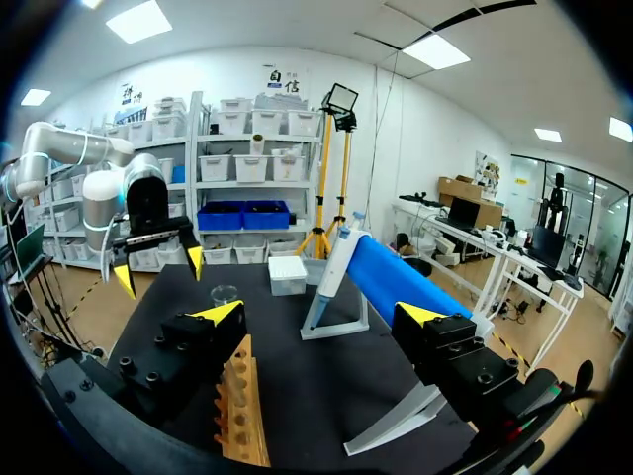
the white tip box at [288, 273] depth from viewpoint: 59 centimeters
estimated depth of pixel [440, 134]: 268 centimeters
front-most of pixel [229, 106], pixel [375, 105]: pixel [229, 106]
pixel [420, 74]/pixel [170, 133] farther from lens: pixel [420, 74]
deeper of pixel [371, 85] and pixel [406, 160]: pixel [406, 160]
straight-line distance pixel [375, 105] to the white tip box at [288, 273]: 256 centimeters
